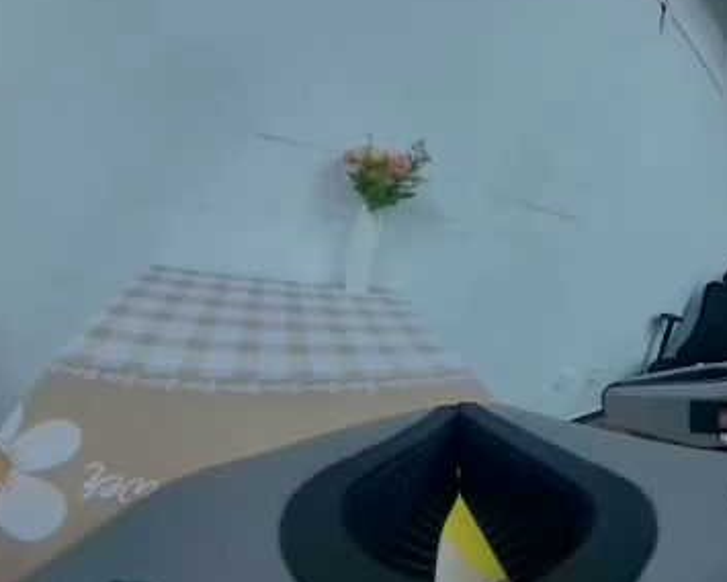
Estimate depth: the corn at 465,546.
A) 109.8cm B) 64.7cm C) 38.1cm D) 22.4cm
D) 22.4cm
What is the depth value of the spot at 422,85?
A) 35.7cm B) 64.1cm
B) 64.1cm
What distance is there between the corn at 465,546 and the spot at 250,287?
A) 60.9cm B) 167.5cm C) 101.0cm
A) 60.9cm
